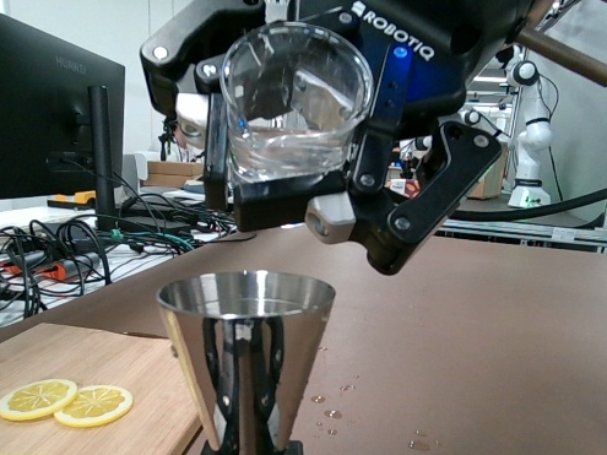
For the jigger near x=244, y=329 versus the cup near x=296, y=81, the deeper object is the cup.
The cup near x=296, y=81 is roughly 0.06m across.
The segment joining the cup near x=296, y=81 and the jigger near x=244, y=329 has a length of 0.12m.
